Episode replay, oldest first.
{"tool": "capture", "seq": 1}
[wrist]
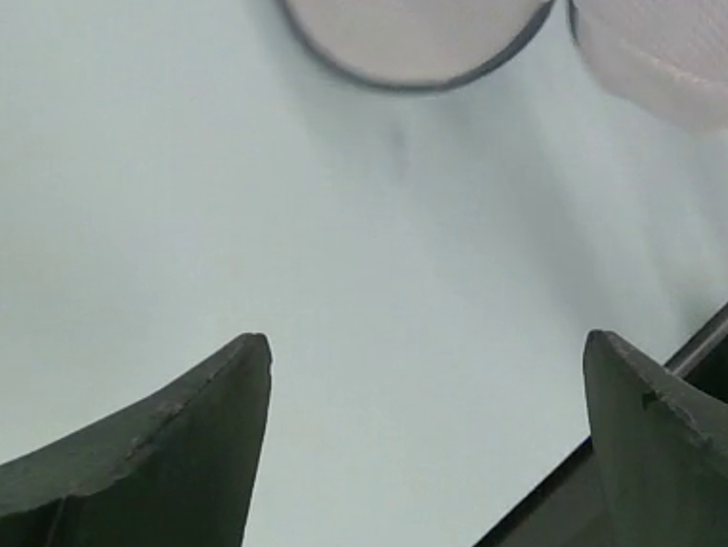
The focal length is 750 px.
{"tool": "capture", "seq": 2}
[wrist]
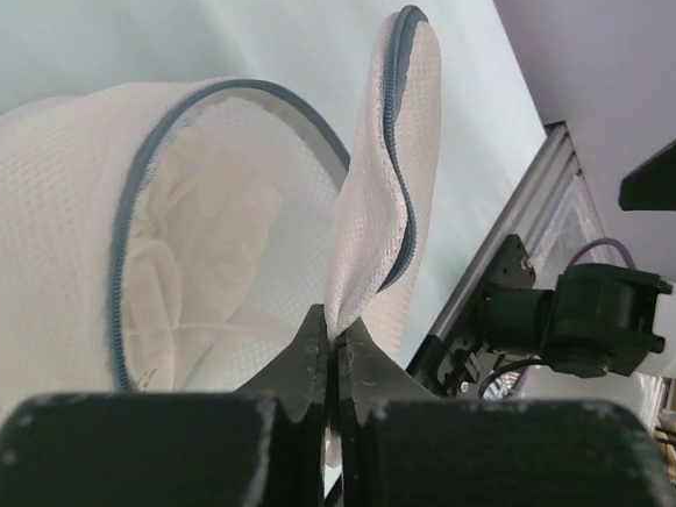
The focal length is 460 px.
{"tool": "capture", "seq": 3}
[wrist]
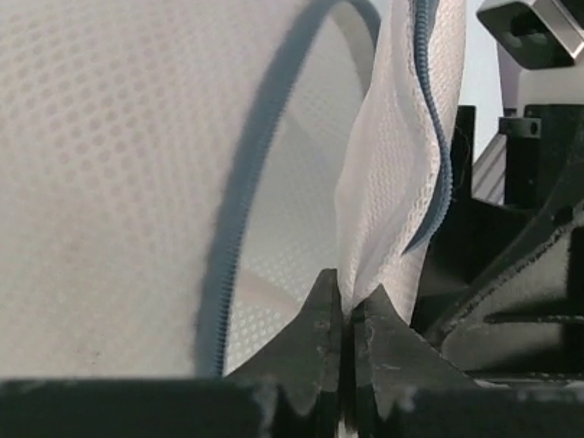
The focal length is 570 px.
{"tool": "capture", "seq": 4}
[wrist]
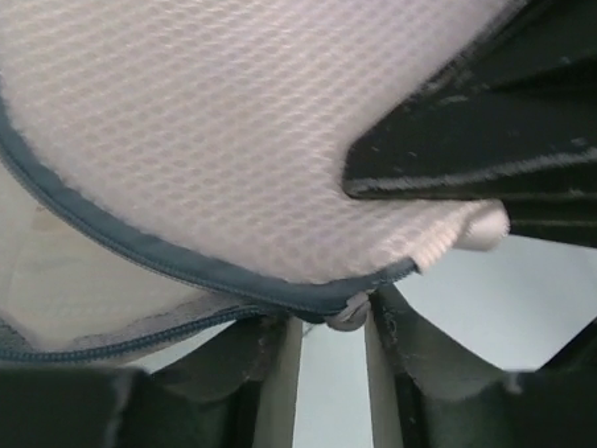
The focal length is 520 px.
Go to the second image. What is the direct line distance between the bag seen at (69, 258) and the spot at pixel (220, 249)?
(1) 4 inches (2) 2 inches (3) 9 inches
1
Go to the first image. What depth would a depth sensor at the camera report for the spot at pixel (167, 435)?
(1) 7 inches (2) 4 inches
2
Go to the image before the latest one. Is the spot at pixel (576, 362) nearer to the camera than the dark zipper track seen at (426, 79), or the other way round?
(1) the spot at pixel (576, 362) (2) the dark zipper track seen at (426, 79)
2
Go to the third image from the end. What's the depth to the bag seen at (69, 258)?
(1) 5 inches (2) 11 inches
1
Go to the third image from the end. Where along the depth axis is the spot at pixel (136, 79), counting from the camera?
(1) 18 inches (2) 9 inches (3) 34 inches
2
